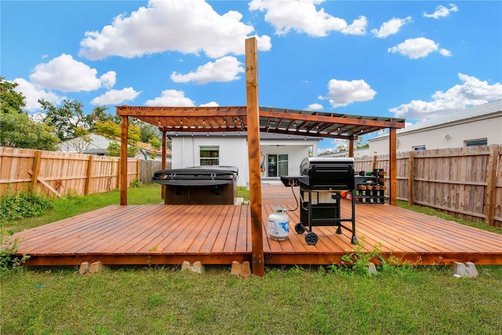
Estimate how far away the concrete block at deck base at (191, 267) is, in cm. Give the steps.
Edge pixels: (181, 264), (204, 269)
Real size ≈ 24.7 cm
Size in the image = √((204 − 181)² + (269 − 264)²) = 24 px
Focal length ≈ 240 px
Distance from the camera = focal length × real size / size in the image = 240 × 24.7 / 24 = 247.0 cm
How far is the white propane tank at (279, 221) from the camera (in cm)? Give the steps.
Edge pixels: (278, 206), (278, 240)
Real size ≈ 41.2 cm
Size in the image = 240 − 206 = 34 px
Distance from the camera = focal length × real size / size in the image = 240 × 41.2 / 34 = 290.8 cm
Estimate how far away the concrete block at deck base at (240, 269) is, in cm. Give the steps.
Edge pixels: (230, 270), (250, 270)
Real size ≈ 21.3 cm
Size in the image = 250 − 230 = 20 px
Distance from the camera = focal length × real size / size in the image = 240 × 21.3 / 20 = 255.6 cm
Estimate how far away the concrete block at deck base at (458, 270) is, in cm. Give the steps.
Edge pixels: (458, 262), (458, 277)
Real size ≈ 16.1 cm
Size in the image = 277 − 262 = 15 px
Distance from the camera = focal length × real size / size in the image = 240 × 16.1 / 15 = 257.6 cm
